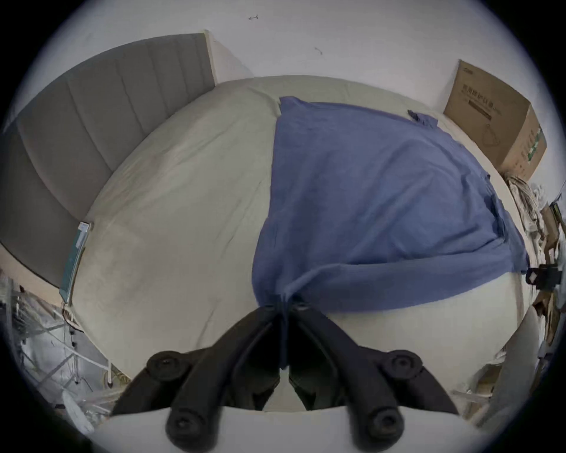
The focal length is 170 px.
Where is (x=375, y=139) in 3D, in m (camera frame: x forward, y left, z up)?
(0.245, -0.165, 0.157)

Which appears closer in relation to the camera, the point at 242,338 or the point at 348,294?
the point at 242,338

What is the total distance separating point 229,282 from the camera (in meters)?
0.134

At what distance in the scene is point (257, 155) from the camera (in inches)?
8.85

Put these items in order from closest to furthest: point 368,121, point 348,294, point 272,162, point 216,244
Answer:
point 348,294
point 216,244
point 272,162
point 368,121

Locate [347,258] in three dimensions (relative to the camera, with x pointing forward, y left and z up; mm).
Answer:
(140, -57, -27)

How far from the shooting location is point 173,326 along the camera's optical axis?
0.364 ft

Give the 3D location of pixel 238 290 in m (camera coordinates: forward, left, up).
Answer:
(0.130, 0.037, -0.052)

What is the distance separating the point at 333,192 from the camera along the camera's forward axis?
0.182 meters

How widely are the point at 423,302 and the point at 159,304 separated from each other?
250 millimetres

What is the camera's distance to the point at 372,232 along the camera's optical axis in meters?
0.152

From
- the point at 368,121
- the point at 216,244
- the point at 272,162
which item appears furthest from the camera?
the point at 368,121

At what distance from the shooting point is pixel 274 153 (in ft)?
0.738

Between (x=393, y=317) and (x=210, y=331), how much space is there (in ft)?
0.501

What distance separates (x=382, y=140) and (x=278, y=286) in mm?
301

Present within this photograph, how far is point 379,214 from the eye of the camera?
163mm

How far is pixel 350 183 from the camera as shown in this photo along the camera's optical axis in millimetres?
188

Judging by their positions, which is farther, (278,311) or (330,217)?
(330,217)

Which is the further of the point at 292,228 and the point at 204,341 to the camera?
the point at 292,228

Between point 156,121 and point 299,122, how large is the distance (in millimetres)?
488

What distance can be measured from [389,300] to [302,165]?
181 mm

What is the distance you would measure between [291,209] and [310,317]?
11.1 cm

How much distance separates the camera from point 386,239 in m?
0.148
